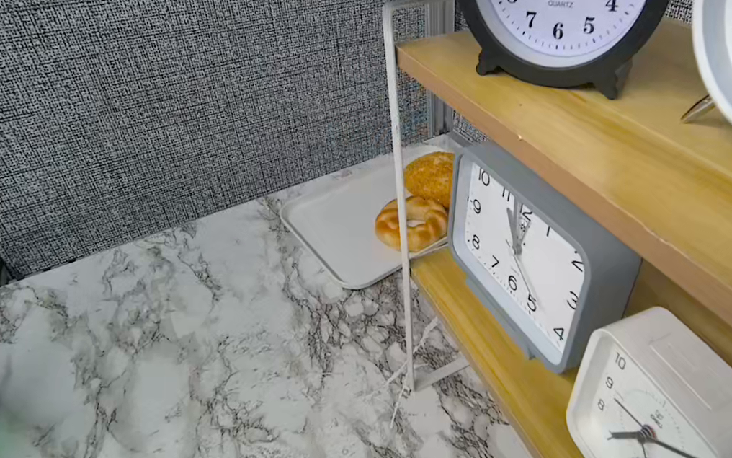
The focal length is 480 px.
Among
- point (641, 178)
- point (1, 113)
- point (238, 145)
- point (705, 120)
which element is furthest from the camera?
point (238, 145)

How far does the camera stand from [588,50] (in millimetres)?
226

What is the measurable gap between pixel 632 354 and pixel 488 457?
269mm

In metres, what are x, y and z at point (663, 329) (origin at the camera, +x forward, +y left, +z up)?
(0.225, -0.152, -0.048)

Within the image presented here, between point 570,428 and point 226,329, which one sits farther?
point 226,329

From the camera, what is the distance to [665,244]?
14.9 centimetres

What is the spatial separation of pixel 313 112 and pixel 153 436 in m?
0.542

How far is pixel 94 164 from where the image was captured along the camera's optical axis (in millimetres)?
778

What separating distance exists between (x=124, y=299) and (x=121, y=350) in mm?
84

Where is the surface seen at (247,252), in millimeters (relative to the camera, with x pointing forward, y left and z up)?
(731, 162, -30)

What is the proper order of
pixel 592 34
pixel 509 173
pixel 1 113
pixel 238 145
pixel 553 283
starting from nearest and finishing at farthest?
pixel 592 34, pixel 553 283, pixel 509 173, pixel 1 113, pixel 238 145

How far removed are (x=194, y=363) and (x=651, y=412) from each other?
0.493 metres

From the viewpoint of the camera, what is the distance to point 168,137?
0.804 metres

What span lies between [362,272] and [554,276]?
0.389 m

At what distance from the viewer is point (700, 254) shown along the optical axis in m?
0.141

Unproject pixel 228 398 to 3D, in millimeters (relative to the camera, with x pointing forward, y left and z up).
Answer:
(543, 138, -165)

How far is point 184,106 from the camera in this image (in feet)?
2.595

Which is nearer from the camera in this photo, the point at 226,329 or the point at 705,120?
the point at 705,120

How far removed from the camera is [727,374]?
20.4cm

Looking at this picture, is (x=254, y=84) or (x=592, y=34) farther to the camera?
(x=254, y=84)

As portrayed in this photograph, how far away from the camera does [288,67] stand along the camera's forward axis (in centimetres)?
82.9

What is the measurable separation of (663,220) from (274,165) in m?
0.802

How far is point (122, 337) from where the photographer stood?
2.074 ft
